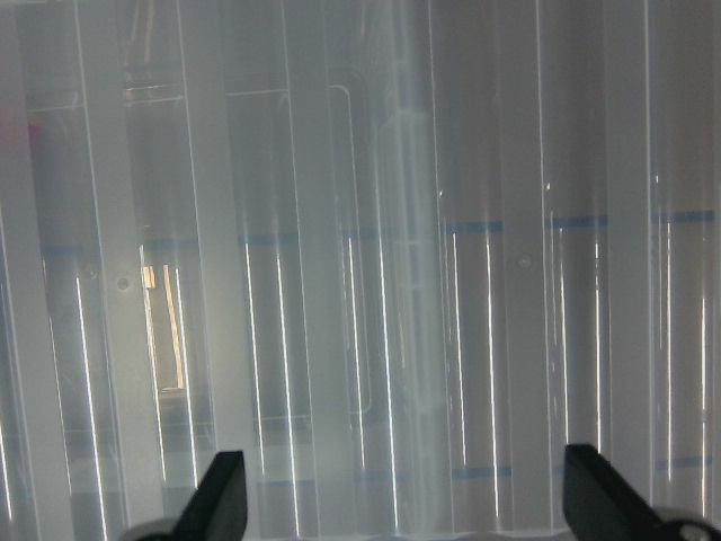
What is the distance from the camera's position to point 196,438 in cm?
50.3

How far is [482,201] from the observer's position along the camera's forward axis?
1.593 ft

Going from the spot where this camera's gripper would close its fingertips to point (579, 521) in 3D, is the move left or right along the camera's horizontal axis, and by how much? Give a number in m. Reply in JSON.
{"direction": "right", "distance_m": 0.044}

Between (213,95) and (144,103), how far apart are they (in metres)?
0.063

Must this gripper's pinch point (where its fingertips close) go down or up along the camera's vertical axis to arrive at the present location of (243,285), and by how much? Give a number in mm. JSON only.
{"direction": "up", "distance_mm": 43}

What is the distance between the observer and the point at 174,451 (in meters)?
0.504

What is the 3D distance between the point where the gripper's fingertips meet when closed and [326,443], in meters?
0.365

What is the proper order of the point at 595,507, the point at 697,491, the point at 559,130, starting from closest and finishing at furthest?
the point at 595,507 → the point at 559,130 → the point at 697,491

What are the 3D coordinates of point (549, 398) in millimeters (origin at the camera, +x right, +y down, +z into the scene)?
(179, 123, 503)

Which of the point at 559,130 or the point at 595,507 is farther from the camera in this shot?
the point at 559,130

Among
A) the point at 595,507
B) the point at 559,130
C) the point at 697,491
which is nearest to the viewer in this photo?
the point at 595,507

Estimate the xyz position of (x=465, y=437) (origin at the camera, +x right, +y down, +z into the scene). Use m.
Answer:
(0.099, 0.161, 0.506)

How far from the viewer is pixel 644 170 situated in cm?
48.3

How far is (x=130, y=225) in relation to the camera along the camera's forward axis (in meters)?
0.483

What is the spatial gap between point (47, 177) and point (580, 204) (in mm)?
490

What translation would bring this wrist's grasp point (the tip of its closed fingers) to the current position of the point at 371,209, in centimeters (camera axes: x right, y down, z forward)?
(-0.4, -11.4, 32.4)

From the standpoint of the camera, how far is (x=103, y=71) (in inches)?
18.49

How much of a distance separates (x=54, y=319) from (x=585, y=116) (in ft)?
1.723

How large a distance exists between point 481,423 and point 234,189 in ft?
1.054

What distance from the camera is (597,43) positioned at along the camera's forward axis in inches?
18.61

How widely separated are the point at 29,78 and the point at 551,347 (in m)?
0.539

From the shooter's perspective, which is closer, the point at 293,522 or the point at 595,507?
the point at 595,507

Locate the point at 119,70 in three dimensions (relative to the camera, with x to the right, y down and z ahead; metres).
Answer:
(-0.218, -0.180, 0.470)

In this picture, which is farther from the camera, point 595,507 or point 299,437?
point 299,437

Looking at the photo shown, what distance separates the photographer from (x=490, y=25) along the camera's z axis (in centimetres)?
47.1

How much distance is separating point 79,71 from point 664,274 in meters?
0.569

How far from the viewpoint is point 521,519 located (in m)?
0.514
